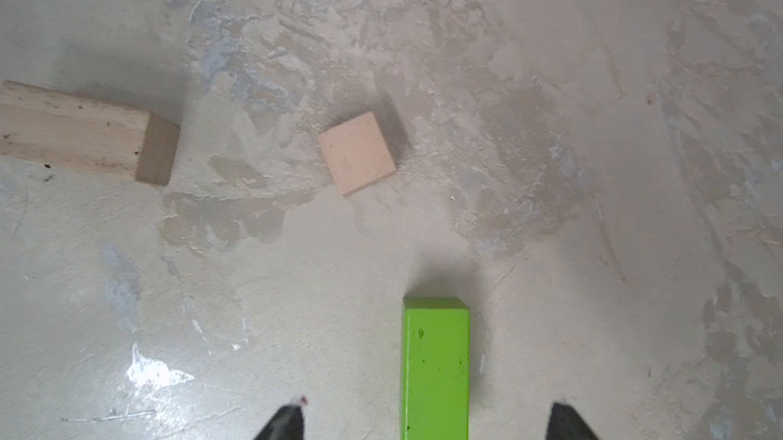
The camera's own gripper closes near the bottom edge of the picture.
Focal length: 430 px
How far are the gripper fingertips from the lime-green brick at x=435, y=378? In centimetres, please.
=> 10.3 centimetres
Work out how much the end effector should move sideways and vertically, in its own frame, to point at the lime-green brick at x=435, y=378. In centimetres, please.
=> right by 0.6 centimetres; down by 6.9 centimetres
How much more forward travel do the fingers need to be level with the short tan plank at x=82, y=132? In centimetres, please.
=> 11.2 centimetres
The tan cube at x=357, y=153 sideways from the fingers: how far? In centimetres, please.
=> left by 3.0 centimetres
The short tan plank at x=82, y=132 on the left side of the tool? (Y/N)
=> Y
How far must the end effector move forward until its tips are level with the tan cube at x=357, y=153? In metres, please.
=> 0.128 metres
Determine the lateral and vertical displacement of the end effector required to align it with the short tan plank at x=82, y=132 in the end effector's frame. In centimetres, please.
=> left by 14.2 centimetres; up by 2.6 centimetres
